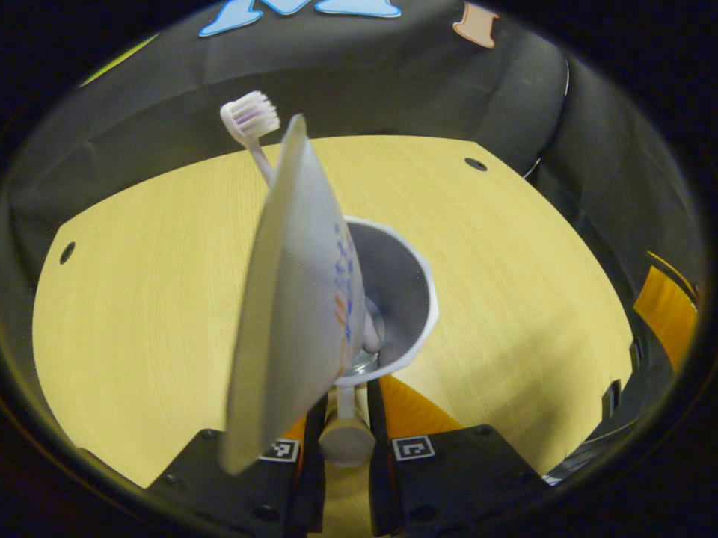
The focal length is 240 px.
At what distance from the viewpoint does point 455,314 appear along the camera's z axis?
0.241 meters

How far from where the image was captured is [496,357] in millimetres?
217

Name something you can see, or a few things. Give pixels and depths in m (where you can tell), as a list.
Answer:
- desktop (145, 314): 0.186 m
- cup (410, 299)
- toothpaste (295, 299)
- toothbrush (250, 119)

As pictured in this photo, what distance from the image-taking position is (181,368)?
0.551ft

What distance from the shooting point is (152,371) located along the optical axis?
15.3 cm

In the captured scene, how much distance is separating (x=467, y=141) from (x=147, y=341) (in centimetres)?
83.1

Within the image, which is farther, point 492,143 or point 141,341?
point 492,143

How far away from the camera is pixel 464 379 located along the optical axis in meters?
0.200

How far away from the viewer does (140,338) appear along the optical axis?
6.60 inches

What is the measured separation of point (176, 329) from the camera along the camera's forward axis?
0.620 ft

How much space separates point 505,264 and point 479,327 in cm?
12.5

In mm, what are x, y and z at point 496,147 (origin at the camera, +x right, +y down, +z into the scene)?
(445, -439, 577)

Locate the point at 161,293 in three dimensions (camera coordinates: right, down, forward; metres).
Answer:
(-0.227, 0.030, 0.206)

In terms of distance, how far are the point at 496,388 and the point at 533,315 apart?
128 mm

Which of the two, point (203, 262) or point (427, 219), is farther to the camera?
point (427, 219)

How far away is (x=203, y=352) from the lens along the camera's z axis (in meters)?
0.184

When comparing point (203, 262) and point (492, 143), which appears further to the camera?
point (492, 143)

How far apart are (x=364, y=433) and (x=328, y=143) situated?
0.516m
